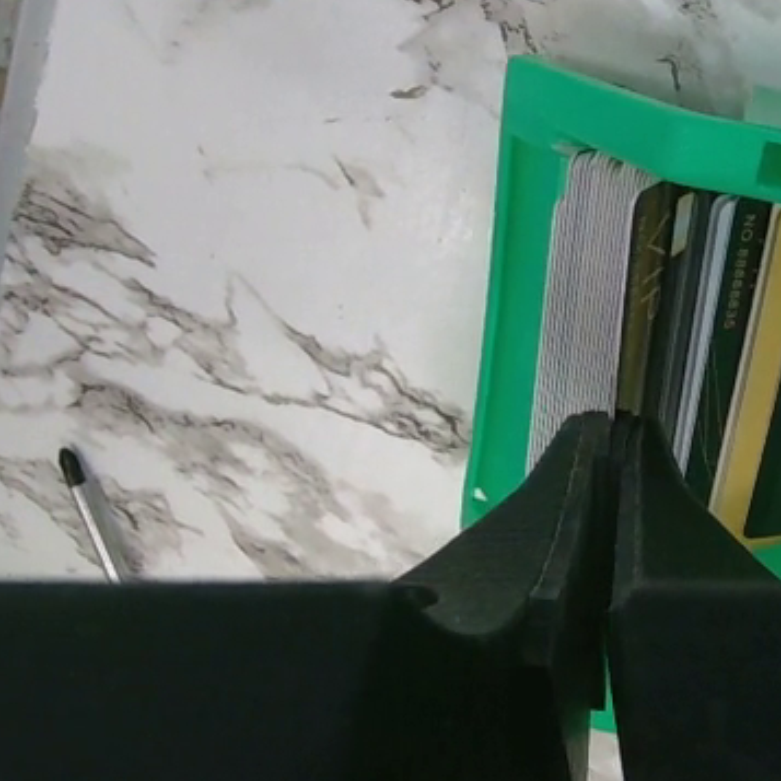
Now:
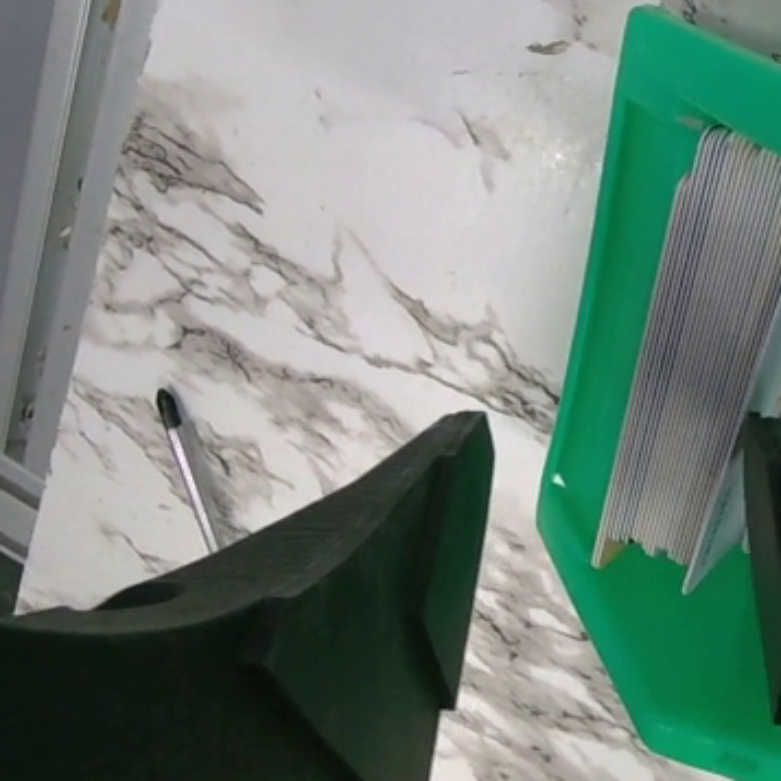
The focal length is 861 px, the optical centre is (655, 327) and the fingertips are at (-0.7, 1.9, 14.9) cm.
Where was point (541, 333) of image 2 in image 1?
[428, 356]
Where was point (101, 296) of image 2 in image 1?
out of view
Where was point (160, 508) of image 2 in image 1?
[68, 571]
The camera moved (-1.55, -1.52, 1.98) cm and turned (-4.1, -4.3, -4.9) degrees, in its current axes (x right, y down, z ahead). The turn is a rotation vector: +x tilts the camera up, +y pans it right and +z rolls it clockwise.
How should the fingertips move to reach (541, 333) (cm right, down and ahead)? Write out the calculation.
Match in image 1: (428, 356)
Lens distortion: small
Without the rotation = (428, 356) rotated by (4.1, 4.3, 4.9) degrees = (497, 278)
Shift in y = 278 - 333 = -55 px
Pixels from centre = 278 - 327 = -49 px
Depth = (focal length × move down - pixels from centre × move ahead) / shift = (861 × (-1.52) - (-49) × 1.98) / (-55) = (-1308.72 - (-97.02)) / (-55) = -1211.7 / (-55) = 22.0 cm
Right of the camera = (x - centre x) × depth / focal length = (541 - 655) × 22.0 / 861 = -2.9 cm
Down from the camera = (y - centre y) × depth / focal length = (333 - 327) × 22.0 / 861 = 0.2 cm
From the fingertips = (right, down, depth) - fingertips = (-2.9, 0.2, 22.0) - (-0.7, 1.9, 14.9) = (-2.2, -1.7, 7.1) cm
Between the fingers? no
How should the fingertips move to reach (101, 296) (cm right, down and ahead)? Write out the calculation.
Match in image 1: out of view, so can't triangulate
Depth ≈ 24.6 cm
Right of the camera ≈ -16.0 cm
Down from the camera ≈ -0.9 cm
From the fingertips = (right, down, depth) - fingertips = (-16.0, -0.9, 24.6) - (-0.7, 1.9, 14.9) = (-15.3, -2.8, 9.7) cm
Between the fingers? no
